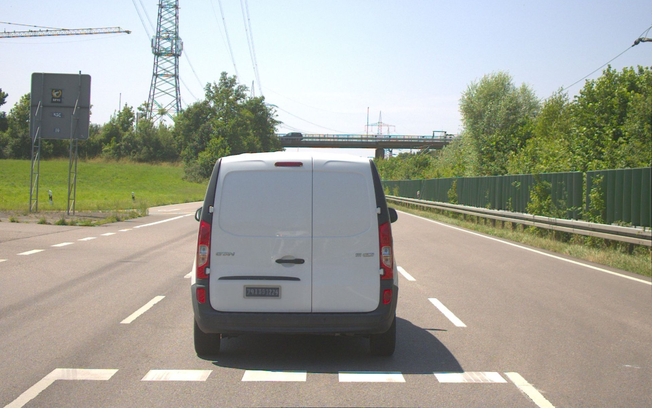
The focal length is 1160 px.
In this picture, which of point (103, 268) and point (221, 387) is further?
point (103, 268)

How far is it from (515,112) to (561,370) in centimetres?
4959

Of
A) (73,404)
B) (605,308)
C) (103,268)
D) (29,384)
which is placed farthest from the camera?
(103,268)

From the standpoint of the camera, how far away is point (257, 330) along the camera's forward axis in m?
9.39

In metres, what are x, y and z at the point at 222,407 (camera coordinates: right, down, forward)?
(-0.69, 1.41, 7.97)

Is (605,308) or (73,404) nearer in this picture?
(73,404)

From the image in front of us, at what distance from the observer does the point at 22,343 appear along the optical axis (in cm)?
1068

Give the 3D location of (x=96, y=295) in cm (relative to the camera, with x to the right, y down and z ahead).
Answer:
(-300, 125, 1538)

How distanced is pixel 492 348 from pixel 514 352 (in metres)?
0.35

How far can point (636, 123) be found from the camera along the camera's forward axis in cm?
3526

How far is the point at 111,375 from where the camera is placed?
909 cm

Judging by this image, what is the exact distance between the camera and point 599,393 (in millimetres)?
8518

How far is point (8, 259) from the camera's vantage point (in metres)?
21.6

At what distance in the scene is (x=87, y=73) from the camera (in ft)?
148

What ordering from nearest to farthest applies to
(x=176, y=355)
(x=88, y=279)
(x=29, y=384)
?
(x=29, y=384)
(x=176, y=355)
(x=88, y=279)

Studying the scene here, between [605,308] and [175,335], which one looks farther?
[605,308]

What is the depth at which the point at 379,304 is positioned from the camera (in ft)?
31.0

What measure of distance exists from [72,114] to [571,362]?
37.6 m

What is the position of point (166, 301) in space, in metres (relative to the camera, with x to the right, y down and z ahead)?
(-1.99, 1.27, 14.68)

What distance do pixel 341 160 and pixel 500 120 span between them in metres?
50.7

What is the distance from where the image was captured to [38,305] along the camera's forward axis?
46.4 feet

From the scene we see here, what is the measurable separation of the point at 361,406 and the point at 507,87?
53.5m

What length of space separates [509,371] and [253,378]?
2.15 m
